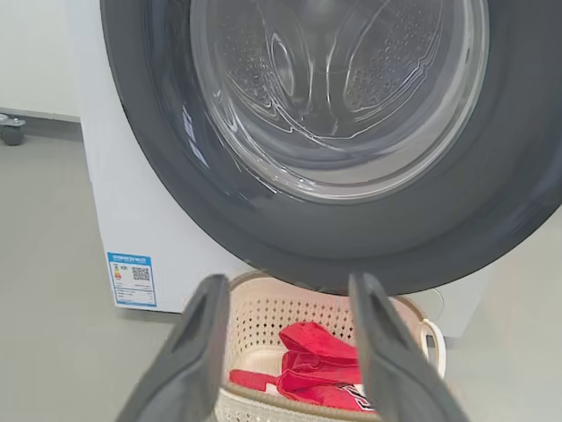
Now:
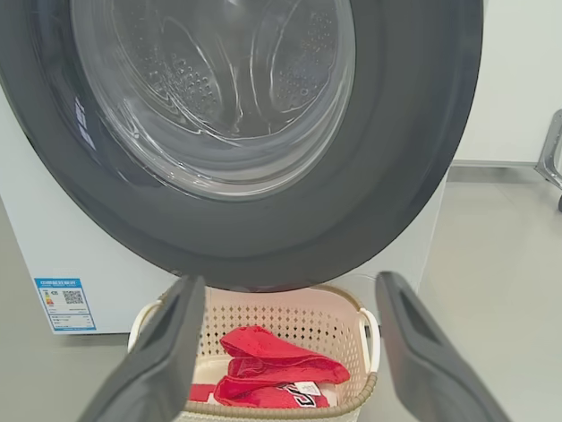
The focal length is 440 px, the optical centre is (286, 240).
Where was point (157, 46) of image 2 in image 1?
[255, 36]
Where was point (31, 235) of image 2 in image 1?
[105, 209]
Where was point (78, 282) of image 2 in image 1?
[148, 260]
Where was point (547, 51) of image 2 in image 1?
out of view
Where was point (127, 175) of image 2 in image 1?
[211, 162]
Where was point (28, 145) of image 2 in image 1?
[115, 122]
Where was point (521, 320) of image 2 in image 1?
out of view
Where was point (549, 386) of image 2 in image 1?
out of view
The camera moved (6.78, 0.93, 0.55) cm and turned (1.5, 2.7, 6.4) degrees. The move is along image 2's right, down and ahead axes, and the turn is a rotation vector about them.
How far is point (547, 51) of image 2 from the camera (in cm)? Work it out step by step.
Same point in image 1: out of view, so can't triangulate
Estimated depth: about 113.6 cm
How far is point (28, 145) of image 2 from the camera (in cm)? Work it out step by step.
Same point in image 1: (115, 122)
Lens distortion: too large to triangulate
Estimated depth: about 55.5 cm
